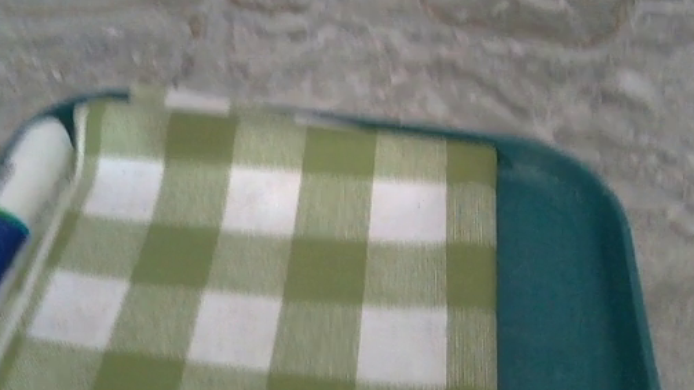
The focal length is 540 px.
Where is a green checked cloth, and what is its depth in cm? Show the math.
Pixel: (269, 314)
Opposite edges: (14, 334), (495, 334)
Size in pixels = 495 − 14 = 481 px
Actual size ≈ 14.4 cm
Depth = focal length × actual size ÷ size in pixels = 540 × 14.4 ÷ 481 = 16.2 cm
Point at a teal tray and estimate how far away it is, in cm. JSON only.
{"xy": [599, 285], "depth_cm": 17.1}
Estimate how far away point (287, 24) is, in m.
0.269
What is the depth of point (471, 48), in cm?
25.3
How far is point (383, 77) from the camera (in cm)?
24.3
